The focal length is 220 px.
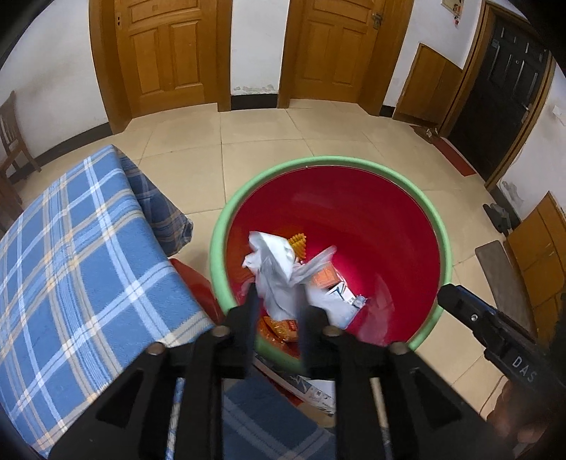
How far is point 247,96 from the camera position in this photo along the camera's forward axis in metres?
1.33

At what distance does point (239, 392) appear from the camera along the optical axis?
0.323 feet

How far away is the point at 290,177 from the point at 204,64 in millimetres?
1600

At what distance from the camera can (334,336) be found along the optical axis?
2.95 inches

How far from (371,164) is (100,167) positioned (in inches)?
13.38

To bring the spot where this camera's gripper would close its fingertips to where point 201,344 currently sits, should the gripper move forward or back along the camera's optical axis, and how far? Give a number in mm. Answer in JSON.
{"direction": "back", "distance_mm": 61}

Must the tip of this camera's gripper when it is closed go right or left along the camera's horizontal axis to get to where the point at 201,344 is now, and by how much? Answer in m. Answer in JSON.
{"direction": "left", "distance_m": 0.029}

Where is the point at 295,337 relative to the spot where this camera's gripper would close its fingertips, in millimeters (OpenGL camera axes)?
(23, -126, -181)

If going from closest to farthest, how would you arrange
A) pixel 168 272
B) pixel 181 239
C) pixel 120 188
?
pixel 168 272
pixel 120 188
pixel 181 239

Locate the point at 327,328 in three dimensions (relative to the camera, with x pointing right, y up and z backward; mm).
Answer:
(19, -37, -80)

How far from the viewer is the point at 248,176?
1.00 meters

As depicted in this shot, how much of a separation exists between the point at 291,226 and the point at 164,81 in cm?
169.6

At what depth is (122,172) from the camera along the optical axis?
19.3 cm

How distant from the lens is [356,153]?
1.22 metres

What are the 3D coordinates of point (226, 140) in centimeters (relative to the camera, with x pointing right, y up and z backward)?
(-31.2, 54.8, -116.2)

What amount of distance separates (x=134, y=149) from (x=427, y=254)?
1522mm

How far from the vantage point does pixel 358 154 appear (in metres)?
1.23

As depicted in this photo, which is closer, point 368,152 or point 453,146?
point 368,152

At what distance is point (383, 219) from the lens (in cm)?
27.8

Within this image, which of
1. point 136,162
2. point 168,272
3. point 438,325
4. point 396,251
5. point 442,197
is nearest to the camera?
point 168,272

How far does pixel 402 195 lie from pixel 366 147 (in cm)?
125.8

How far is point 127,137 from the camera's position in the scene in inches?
46.25

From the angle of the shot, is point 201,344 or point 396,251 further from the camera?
point 396,251

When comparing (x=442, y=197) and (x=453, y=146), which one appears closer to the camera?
(x=442, y=197)

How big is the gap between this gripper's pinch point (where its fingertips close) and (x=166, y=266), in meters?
0.08

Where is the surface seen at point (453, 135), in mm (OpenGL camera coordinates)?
(1938, 1110, -1665)

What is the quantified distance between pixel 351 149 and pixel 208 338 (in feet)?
4.54
